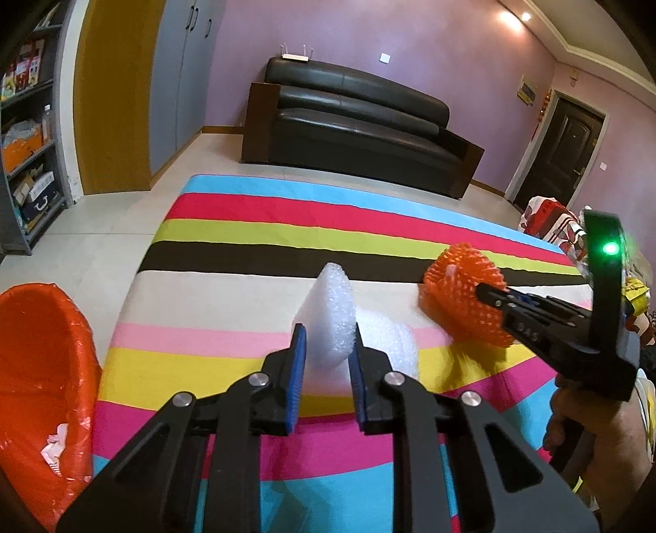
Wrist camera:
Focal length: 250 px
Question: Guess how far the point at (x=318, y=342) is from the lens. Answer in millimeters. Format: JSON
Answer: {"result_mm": 107}

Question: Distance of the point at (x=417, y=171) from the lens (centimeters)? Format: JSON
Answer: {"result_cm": 172.5}

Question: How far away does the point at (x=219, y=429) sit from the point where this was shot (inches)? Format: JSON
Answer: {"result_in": 2.0}

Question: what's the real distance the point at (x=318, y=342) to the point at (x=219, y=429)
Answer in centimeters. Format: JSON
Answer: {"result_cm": 6.1}

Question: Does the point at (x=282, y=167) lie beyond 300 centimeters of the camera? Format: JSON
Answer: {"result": false}

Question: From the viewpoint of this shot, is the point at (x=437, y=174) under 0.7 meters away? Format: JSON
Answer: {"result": false}

